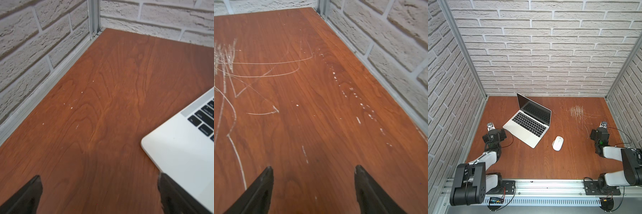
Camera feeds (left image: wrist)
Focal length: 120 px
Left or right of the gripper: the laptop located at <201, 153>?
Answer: Right.
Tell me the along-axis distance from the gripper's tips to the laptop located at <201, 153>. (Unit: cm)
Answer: Approx. 6.3 centimeters.
